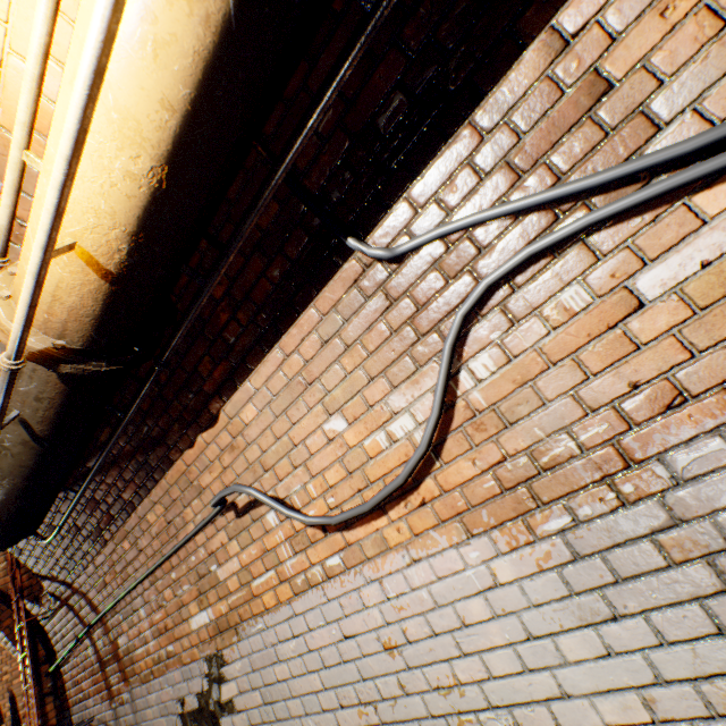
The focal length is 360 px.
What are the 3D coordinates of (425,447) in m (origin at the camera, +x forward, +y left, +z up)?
(1.40, -0.24, -0.33)

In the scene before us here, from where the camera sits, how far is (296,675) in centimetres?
203

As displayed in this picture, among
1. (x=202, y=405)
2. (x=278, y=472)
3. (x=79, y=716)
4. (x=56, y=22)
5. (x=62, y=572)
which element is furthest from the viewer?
(x=79, y=716)

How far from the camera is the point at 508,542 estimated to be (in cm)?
133

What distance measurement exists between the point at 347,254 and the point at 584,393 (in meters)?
1.03

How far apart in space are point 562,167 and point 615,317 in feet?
1.64

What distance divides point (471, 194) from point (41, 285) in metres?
1.40

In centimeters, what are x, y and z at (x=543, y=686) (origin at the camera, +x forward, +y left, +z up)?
(127, -63, -113)

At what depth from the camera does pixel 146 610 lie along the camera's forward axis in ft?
10.3

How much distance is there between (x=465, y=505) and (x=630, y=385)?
71 cm

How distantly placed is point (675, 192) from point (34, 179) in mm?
2484

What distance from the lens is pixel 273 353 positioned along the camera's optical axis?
1874 millimetres

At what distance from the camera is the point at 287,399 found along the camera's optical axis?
1.91m

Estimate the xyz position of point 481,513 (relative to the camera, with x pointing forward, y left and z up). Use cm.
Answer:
(138, -45, -57)

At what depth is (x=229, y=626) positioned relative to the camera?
242 centimetres

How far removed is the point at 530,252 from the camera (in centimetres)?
117

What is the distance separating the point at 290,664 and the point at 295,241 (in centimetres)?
230

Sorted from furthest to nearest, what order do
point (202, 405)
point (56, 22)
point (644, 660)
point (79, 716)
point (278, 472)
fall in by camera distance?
point (79, 716) → point (202, 405) → point (278, 472) → point (644, 660) → point (56, 22)

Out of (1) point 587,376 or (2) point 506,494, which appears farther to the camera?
(2) point 506,494

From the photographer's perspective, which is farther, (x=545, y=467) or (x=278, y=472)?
(x=278, y=472)

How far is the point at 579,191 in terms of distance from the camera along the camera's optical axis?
42.6 inches

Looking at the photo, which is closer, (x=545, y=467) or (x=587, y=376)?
(x=587, y=376)

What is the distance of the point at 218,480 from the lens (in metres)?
2.34
